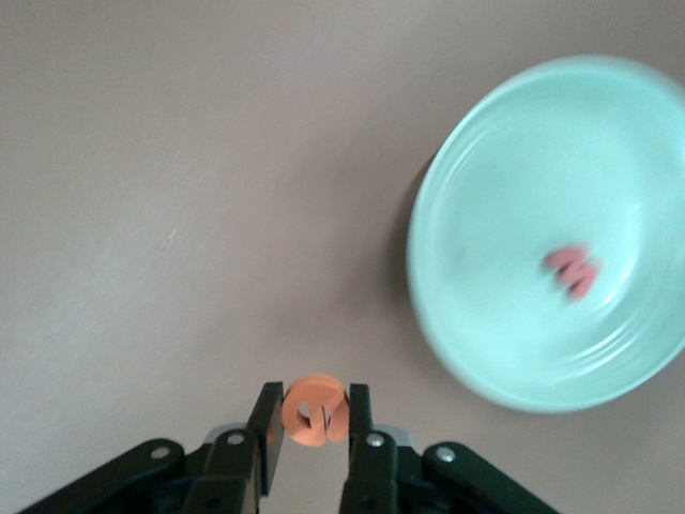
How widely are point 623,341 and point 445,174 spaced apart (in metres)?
0.163

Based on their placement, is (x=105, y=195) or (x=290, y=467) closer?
(x=105, y=195)

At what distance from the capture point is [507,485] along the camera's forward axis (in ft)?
0.320

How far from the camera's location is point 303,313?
24.7cm

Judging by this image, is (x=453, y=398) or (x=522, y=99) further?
(x=453, y=398)

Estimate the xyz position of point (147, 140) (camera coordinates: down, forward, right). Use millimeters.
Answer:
(-64, 224, -108)

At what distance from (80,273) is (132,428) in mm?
97

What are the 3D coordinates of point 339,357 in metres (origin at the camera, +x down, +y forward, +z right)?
(0.060, 0.254, -0.003)

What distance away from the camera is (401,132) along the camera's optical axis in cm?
24.0

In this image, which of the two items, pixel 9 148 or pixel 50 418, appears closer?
pixel 9 148

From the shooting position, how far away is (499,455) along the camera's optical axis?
277 millimetres

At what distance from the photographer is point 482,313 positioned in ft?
0.839

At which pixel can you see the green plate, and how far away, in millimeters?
(503,353), 260 millimeters

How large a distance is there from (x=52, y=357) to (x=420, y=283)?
0.698 feet

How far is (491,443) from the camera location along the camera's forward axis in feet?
0.901

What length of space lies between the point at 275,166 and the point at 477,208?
121 millimetres

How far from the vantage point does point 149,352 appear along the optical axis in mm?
240

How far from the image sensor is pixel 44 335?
232 millimetres
